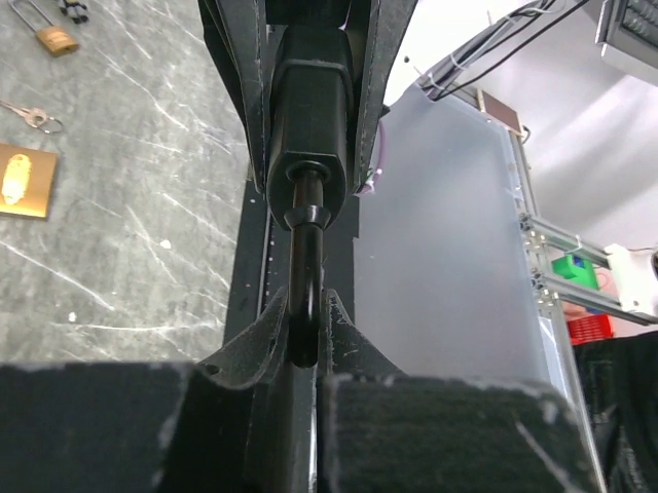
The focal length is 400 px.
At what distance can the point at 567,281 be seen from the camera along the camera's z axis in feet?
2.42

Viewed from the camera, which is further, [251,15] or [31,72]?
[31,72]

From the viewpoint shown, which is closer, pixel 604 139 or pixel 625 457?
pixel 625 457

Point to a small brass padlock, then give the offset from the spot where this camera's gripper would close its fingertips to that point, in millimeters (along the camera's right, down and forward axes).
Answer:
(57, 39), offset (-278, -238, 268)

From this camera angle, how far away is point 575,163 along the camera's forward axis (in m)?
1.14

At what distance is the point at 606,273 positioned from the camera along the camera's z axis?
876mm

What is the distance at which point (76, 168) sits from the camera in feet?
1.28

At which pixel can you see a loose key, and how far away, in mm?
(31, 114), 387 mm

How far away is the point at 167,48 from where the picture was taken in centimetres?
50.1

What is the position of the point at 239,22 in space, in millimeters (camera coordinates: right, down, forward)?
(-26, -66, 117)

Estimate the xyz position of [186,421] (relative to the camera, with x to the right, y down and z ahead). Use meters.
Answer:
(-0.011, 0.014, 0.032)

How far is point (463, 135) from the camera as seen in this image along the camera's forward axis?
0.79 metres

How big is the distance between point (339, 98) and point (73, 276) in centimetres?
33.6

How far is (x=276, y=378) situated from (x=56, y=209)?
0.39 metres

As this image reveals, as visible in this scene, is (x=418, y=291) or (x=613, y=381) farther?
(x=613, y=381)

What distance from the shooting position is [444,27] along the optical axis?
38.2 cm

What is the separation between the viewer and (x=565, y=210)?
1314 mm

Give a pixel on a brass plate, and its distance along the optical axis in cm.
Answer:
[23, 180], 34.8 cm

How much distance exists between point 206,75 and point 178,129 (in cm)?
10.1

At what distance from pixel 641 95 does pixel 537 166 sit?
27.9 centimetres
